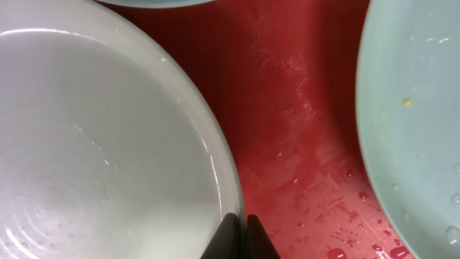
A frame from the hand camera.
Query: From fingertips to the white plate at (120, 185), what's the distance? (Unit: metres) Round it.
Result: 0.07
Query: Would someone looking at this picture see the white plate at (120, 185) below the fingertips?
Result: no
